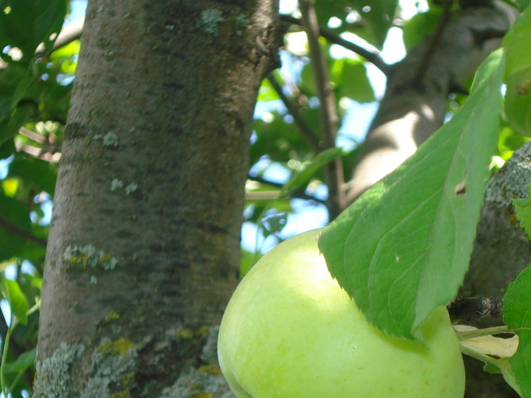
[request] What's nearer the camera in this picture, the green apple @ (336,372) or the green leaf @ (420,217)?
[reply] the green leaf
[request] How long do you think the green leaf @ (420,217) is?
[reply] 3.0 in
